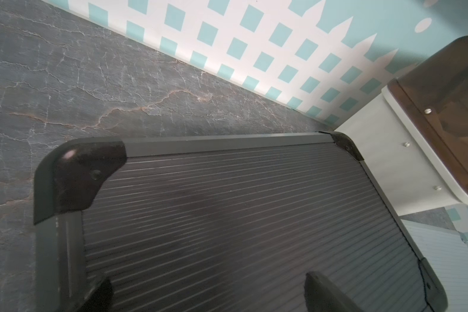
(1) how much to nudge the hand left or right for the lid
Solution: Right: 306 mm.
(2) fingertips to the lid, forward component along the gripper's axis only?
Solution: Roughly 210 mm.
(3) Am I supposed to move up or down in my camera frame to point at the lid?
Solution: Up.
